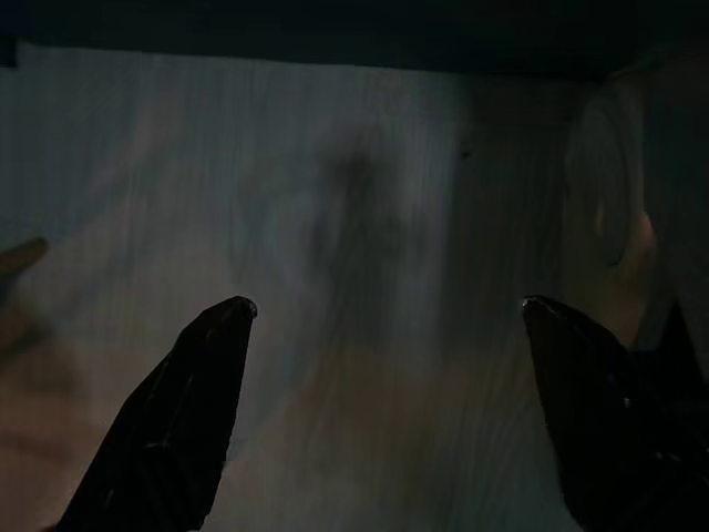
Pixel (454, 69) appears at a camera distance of 39.2 cm.
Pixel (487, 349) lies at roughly 40.8 cm from the camera.
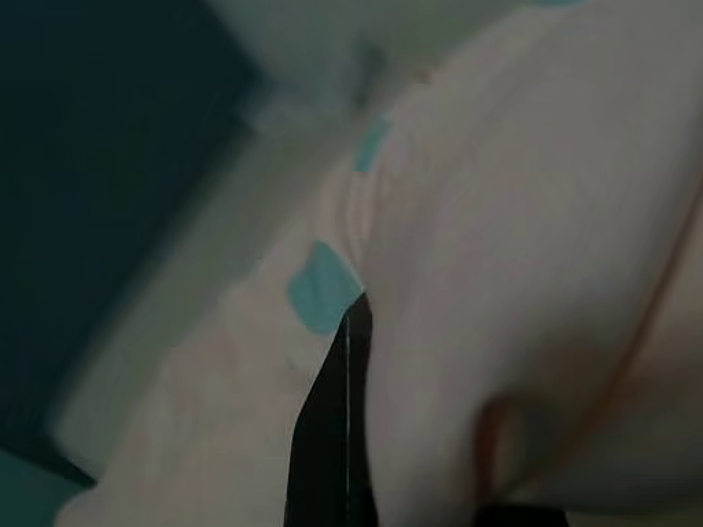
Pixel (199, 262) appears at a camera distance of 90.6 cm.
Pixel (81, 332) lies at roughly 92.2 cm from the camera.
